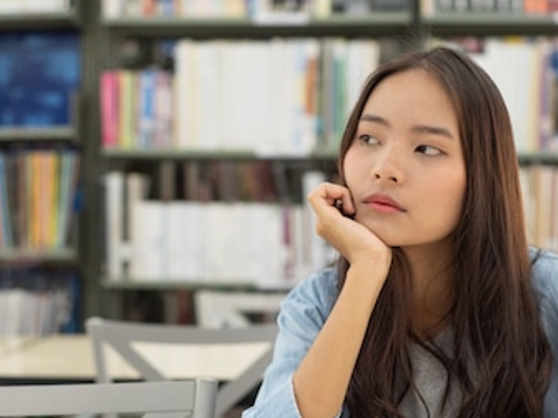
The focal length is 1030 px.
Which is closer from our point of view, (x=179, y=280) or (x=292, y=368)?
(x=292, y=368)

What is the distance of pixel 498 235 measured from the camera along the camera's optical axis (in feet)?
4.15

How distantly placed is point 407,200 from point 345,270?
6.3 inches

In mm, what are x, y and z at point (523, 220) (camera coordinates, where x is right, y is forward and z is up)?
(306, 1299, -15)

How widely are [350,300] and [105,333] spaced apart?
2.85 feet

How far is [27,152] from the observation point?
11.2ft

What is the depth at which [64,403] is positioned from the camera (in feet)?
3.91

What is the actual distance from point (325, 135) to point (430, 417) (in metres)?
2.01

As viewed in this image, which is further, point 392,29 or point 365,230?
point 392,29

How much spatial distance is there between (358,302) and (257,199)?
2.20 metres

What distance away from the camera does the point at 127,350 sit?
1.93m

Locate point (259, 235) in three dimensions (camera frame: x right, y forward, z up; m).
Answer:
(-0.06, 3.24, -0.08)

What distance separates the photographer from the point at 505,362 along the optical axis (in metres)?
1.22

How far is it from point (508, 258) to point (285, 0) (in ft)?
7.01

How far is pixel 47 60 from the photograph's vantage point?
3563mm

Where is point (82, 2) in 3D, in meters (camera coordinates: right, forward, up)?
(-0.67, 3.50, 0.70)

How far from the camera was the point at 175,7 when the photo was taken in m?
3.28

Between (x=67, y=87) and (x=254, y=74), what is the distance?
0.73 m

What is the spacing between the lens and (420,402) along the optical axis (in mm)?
1281

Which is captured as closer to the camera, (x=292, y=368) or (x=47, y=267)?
(x=292, y=368)

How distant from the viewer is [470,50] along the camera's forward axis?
3185 mm
